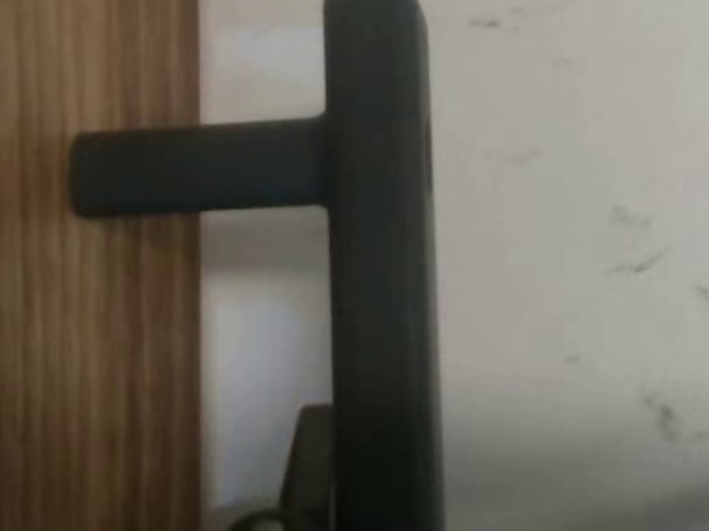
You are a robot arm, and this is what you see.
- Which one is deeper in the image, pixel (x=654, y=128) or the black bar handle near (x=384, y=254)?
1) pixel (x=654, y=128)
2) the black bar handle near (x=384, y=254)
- 1) pixel (x=654, y=128)
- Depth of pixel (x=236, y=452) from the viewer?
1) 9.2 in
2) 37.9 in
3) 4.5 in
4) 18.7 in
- 1) 9.2 in
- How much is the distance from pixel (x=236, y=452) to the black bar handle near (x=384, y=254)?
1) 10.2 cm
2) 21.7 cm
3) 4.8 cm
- 1) 10.2 cm
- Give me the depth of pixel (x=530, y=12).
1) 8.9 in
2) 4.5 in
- 1) 8.9 in
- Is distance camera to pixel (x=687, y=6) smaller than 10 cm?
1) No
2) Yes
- 1) No
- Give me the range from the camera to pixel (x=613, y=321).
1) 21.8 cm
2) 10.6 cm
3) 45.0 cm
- 1) 21.8 cm
